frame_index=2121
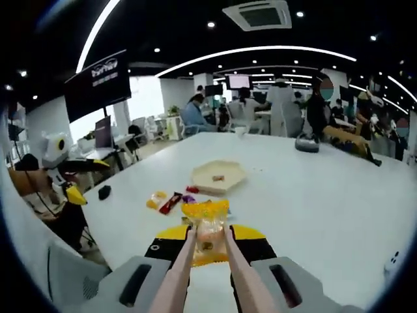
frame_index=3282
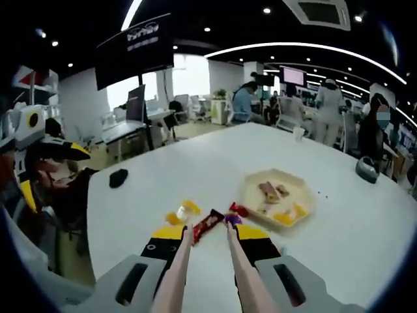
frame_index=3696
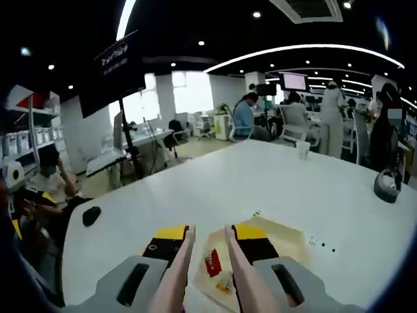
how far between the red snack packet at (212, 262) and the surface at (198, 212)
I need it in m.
0.191 metres
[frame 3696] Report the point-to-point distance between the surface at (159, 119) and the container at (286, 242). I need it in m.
4.790 metres
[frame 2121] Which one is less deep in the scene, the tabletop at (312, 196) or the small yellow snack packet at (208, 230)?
the small yellow snack packet
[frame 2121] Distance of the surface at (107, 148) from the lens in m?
0.784 metres
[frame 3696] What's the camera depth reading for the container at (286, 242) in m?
0.212 metres
